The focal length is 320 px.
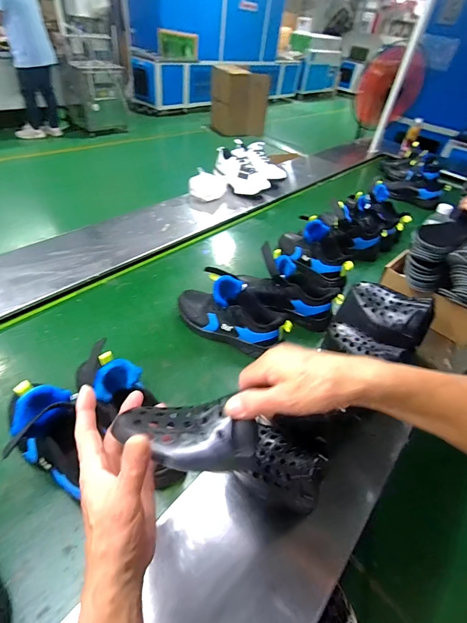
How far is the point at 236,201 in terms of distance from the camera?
53.07 inches

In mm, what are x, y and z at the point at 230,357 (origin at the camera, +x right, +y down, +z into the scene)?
(-8, 108, 756)

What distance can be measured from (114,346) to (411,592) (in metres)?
1.24

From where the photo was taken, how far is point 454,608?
101.9 centimetres

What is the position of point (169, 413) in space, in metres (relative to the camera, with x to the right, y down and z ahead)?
(-0.068, 0.109, 0.341)

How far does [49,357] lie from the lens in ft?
2.21

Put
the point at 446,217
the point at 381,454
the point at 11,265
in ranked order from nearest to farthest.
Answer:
1. the point at 381,454
2. the point at 11,265
3. the point at 446,217

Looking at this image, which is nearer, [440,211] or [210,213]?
[440,211]

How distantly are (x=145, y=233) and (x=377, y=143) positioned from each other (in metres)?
1.99

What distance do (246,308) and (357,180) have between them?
183.2 cm

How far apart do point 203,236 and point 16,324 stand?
0.60 m

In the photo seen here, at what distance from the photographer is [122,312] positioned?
0.82m

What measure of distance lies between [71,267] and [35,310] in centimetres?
15.9

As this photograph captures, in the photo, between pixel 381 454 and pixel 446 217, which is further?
pixel 446 217

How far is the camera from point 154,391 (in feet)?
2.09

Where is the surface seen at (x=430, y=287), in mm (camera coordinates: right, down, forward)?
(497, -60, 808)

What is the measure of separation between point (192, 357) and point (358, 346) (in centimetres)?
36.0

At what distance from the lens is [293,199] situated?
4.771ft

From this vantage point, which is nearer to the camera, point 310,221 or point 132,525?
point 132,525

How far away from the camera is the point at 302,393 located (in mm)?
290

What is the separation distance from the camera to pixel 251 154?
55.93 inches

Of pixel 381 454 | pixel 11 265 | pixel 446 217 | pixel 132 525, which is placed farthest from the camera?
pixel 446 217

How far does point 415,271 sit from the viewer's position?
81.8 centimetres
